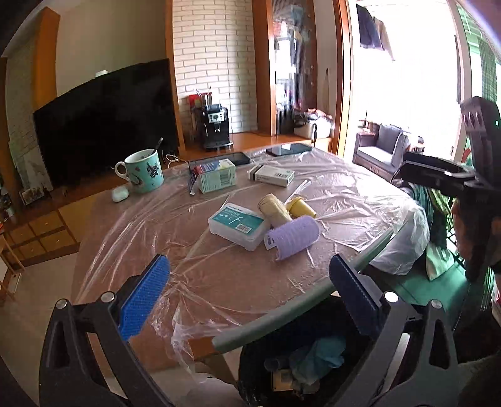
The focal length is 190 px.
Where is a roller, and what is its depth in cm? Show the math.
Pixel: (293, 235)
Edges: (286, 223), (299, 252)
Span in pixels = √((299 - 286)² + (252 - 223)²) = 32 px
Actual span ≈ 4.2 cm
Distance from the camera = focal length × actual span / span in pixels = 190 × 4.2 / 32 = 24.9 cm
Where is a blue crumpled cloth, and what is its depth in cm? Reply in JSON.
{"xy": [319, 353], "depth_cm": 26.4}
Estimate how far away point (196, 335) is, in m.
0.159
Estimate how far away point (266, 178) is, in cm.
40.5
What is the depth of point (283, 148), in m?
0.576
